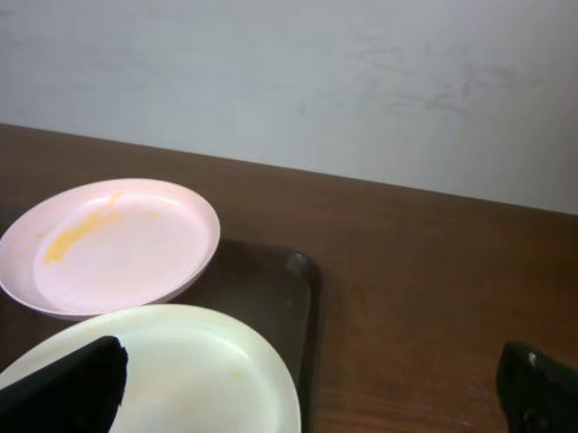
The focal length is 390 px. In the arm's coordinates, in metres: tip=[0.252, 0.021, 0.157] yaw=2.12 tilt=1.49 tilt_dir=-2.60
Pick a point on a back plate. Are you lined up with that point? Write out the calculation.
Back plate: pixel (108, 244)
Going straight down, the gripper lands: below the image
Error right in the image ~ -0.179 m
Error up in the image ~ 0.249 m
Image right, in the arm's axes = (cos(yaw), sin(yaw)) = (cos(2.12), sin(2.12)) = (-0.522, 0.853)
Image up, in the arm's axes = (-sin(yaw), cos(yaw)) = (-0.853, -0.522)
Move = error right * image right + error up * image up = -0.179 * (-0.522, 0.853) + 0.249 * (-0.853, -0.522) = (-0.119, -0.283) m
New position = tip + move = (0.252, 0.021) + (-0.119, -0.283) = (0.133, -0.262) m
Length of the move = sqrt((-0.119)**2 + (-0.283)**2) = 0.307 m
Lined up (within 0.02 m)? 0.307 >= 0.02, so no
